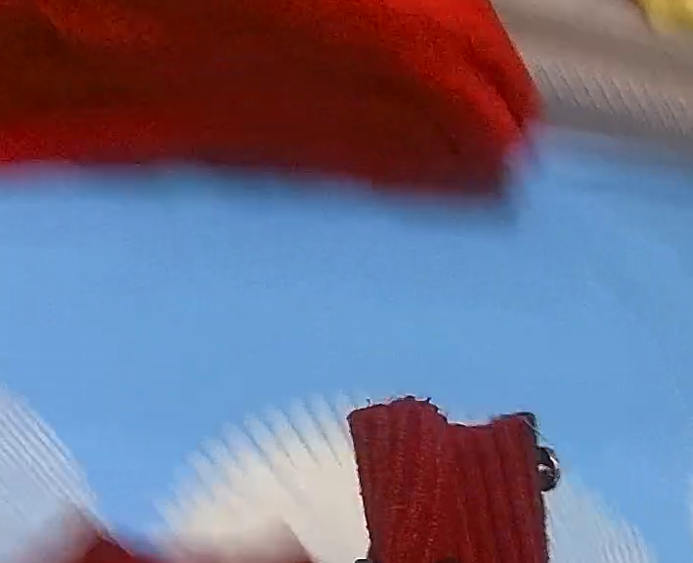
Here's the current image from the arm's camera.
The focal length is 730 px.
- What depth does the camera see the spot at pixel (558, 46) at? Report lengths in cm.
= 114.9
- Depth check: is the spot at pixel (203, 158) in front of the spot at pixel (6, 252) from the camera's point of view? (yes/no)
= no
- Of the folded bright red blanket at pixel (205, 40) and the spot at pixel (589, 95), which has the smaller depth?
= folded bright red blanket at pixel (205, 40)
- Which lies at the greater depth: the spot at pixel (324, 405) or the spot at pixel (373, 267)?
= spot at pixel (373, 267)
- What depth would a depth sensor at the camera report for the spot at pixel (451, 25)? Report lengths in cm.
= 59.8
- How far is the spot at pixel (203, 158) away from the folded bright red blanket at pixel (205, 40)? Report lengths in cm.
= 12.4
